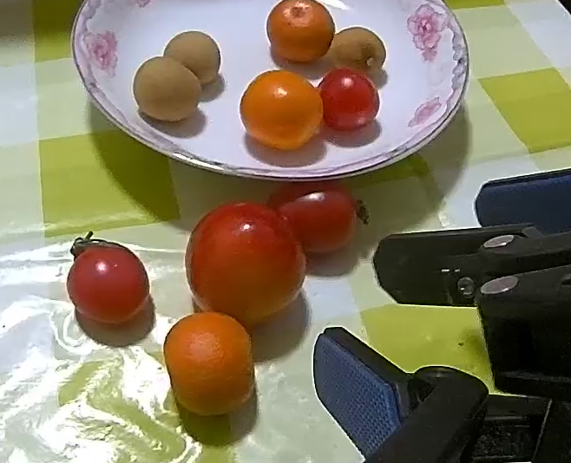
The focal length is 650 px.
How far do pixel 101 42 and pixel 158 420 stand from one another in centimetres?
17.1

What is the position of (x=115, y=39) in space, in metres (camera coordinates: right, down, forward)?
(-0.078, -0.090, 0.288)

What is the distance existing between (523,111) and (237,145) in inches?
5.97

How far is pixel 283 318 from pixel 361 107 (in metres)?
0.096

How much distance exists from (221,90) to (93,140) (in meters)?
0.063

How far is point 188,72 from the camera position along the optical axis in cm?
26.6

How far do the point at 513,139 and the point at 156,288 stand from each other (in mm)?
183

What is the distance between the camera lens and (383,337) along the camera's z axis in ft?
0.767

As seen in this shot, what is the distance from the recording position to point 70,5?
32.9cm

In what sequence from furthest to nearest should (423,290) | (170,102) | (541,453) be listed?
(170,102) → (423,290) → (541,453)

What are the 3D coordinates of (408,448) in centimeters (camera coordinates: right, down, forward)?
(1.7, 2.8, 8.1)

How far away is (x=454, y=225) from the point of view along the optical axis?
26.7 centimetres

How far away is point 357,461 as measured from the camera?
205 mm

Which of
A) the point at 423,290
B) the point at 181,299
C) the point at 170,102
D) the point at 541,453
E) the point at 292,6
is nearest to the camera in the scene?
the point at 541,453

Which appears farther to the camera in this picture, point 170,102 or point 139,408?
point 170,102

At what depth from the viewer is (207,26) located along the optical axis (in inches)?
12.48

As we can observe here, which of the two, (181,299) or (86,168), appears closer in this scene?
(181,299)

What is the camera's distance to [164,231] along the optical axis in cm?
25.2

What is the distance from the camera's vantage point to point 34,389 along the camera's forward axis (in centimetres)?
20.5

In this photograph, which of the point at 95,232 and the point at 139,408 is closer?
the point at 139,408

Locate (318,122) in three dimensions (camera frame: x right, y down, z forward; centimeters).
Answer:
(1.4, -4.4, 26.3)

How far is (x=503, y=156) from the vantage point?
293 mm

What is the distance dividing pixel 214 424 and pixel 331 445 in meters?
0.039
